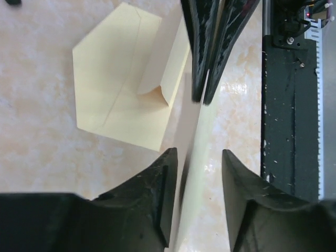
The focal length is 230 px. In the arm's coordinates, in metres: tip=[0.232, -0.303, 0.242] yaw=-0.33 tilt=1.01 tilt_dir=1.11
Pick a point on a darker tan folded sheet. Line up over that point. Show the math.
Darker tan folded sheet: at (113, 84)
Going straight down, the gripper lands at: (169, 155)
Gap right in the image ≈ -0.091 m
Gap up in the image ≈ 0.111 m
Image right, in the arm's axes = (cos(yaw), sin(yaw)) = (cos(-0.33), sin(-0.33)) = (0.946, -0.324)
Image up, in the arm's axes = (-sin(yaw), cos(yaw)) = (0.324, 0.946)
Move = gap right × image right + gap up × image up = -0.091 × (0.946, -0.324) + 0.111 × (0.324, 0.946) = (-0.050, 0.134) m
New position = tip + move = (0.232, -0.303) + (-0.050, 0.134) = (0.182, -0.169) m
Distance to move = √((-0.050)² + 0.134²) = 0.143 m
Lined up before moving (within 0.02 m)? 0.143 ≥ 0.02, so no
